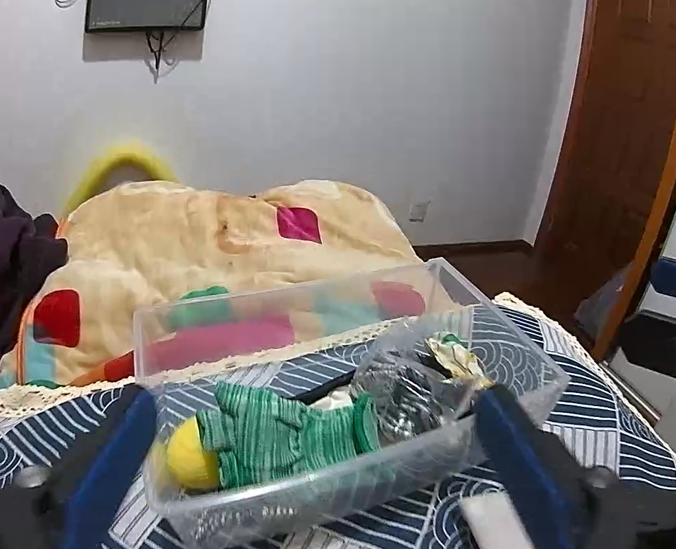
> Please compute the straight-line distance between the cream blanket @ (207, 236) and the white sock @ (506, 548). I need it in m. Leave out the unit.
0.64
> Given point (570, 485) and the white sock @ (506, 548), return the one farther from the camera.
white sock @ (506, 548)
> Give the depth of the wooden wardrobe @ (633, 105) relative to the camera. I need it in m. Leave out the unit.
1.58
> I want to know how far the cream blanket @ (207, 236) is from the camera. I need it in m. Leave out the unit.
0.69
> Determine whether the yellow ball @ (192, 457) or point (156, 139) is closer to the camera.
yellow ball @ (192, 457)
> The wooden wardrobe @ (633, 105) from the yellow ball @ (192, 457), distance? I need it in m. Leave out the unit.
2.26
